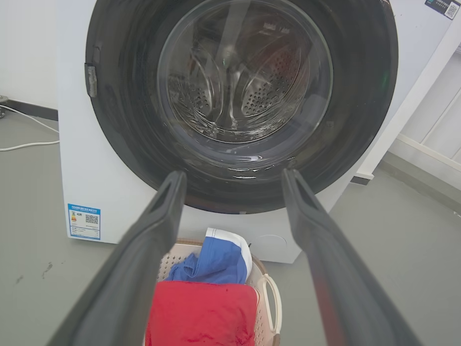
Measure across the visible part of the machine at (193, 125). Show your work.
Physical size ≈ 57.2 cm
Edges: (59, 125), (380, 125)
Apparent size = 380 − 59 = 321 px
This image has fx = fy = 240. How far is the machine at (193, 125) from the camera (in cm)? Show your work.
Distance = focal length × physical size / apparent size = 240 × 57.2 / 321 = 42.8 cm
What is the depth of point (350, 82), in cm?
40.6
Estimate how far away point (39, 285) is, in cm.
49.8
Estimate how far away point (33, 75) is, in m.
0.897
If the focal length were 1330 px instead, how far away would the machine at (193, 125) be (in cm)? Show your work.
Distance = focal length × physical size / apparent size = 1330 × 57.2 / 321 = 237.0 cm
